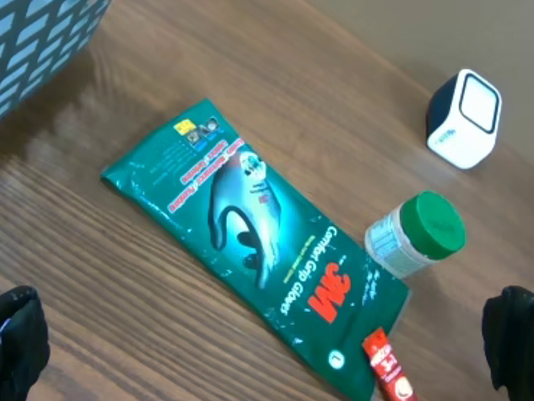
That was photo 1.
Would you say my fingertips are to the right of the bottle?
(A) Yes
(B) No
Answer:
(B) No
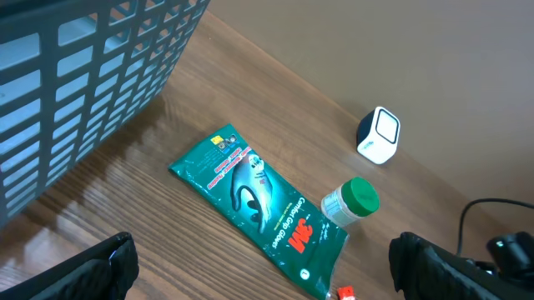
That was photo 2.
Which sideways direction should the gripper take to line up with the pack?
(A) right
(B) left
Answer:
(B) left
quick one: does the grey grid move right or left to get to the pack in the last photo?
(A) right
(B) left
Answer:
(A) right
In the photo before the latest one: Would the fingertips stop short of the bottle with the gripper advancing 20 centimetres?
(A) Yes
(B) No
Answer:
(A) Yes
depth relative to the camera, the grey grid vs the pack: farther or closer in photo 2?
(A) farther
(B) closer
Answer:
(B) closer
